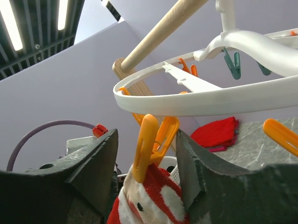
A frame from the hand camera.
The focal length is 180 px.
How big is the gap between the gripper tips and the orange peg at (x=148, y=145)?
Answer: 1.6 cm.
